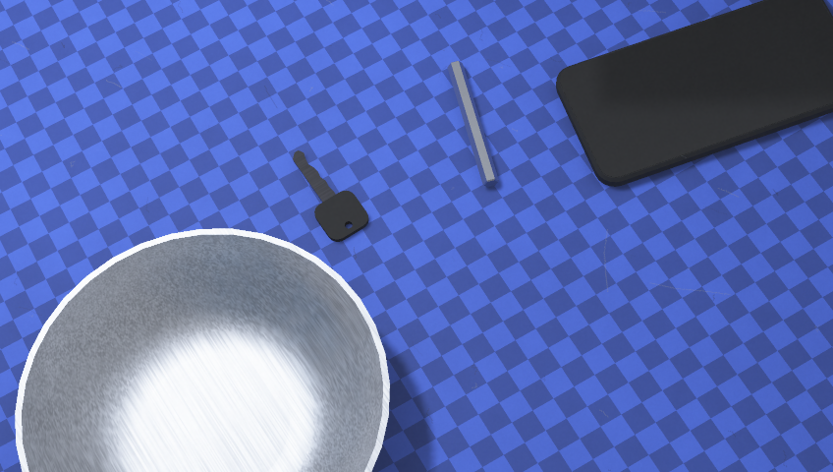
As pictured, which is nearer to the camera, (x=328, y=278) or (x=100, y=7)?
(x=328, y=278)

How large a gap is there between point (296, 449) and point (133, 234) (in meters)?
0.148

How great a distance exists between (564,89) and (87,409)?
0.291 metres

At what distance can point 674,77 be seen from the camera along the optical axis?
2.574ft

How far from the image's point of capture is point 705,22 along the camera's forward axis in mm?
798

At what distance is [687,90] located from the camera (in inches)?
30.73

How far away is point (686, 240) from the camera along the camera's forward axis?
29.66 inches

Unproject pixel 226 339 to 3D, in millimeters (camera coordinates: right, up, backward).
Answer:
(-94, -51, -741)

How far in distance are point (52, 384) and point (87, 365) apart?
0.82 inches

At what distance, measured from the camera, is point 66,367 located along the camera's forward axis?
71.9cm

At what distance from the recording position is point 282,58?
0.814m

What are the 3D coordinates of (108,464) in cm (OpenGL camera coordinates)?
(-14.6, -10.8, -71.3)

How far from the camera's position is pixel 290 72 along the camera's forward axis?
810 millimetres

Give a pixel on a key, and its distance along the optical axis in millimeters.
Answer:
(333, 205), 771 millimeters

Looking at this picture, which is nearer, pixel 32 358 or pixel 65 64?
pixel 32 358

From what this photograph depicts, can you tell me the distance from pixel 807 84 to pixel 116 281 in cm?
36.5

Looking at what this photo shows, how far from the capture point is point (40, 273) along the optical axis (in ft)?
2.518

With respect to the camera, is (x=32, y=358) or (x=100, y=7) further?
(x=100, y=7)
